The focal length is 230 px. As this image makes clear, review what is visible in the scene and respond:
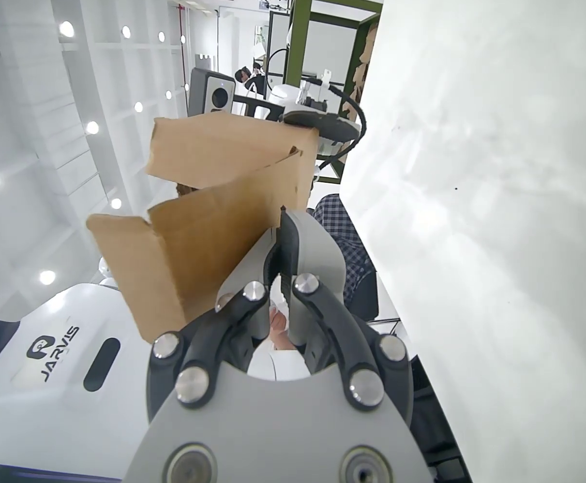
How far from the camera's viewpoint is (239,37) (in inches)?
197.80

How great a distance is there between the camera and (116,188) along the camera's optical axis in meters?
4.201

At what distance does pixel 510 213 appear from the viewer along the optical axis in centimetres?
20.9

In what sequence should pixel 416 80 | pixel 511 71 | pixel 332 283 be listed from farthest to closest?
pixel 416 80 > pixel 511 71 > pixel 332 283

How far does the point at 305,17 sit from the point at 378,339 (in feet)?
3.109

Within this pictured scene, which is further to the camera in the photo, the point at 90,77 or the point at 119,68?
the point at 119,68

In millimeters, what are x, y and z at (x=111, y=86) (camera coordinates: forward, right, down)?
(3692, -3317, -2805)

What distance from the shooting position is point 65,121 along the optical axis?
319.3cm

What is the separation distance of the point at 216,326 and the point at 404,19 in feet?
1.792

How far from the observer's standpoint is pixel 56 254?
10.759ft

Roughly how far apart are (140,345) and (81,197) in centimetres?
477.0

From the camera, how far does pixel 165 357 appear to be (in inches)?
2.60

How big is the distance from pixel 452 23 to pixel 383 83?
7.01 inches

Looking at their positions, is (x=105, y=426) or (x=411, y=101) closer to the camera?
(x=105, y=426)

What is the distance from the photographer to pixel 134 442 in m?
0.282

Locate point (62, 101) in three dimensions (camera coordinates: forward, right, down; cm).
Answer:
(309.1, -363.0, -218.6)

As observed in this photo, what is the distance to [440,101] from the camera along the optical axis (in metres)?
0.292

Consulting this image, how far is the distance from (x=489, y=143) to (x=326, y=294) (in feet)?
0.896

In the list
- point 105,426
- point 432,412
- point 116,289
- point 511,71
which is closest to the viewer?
point 511,71

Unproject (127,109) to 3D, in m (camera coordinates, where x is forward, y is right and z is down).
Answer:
(4.147, -3.297, -2.605)

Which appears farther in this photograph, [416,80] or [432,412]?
[432,412]

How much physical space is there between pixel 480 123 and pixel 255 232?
28.6 cm

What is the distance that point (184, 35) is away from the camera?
516.8cm
